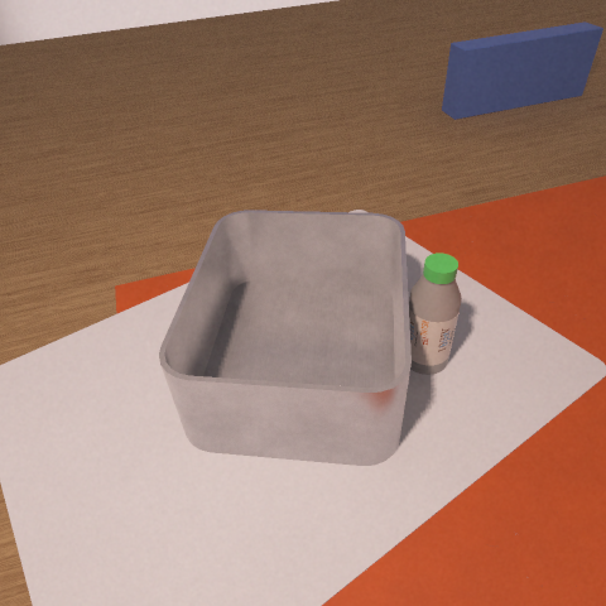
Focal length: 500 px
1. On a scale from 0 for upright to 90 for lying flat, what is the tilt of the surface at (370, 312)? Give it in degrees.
~90°.
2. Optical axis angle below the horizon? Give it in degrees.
~42°.
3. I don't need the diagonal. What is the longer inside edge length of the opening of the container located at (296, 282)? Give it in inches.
~9.6 inches.
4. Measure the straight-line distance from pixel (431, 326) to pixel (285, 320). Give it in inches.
~7.1 inches.
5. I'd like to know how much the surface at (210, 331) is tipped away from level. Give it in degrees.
~89°.
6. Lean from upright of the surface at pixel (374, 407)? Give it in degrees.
~0°.
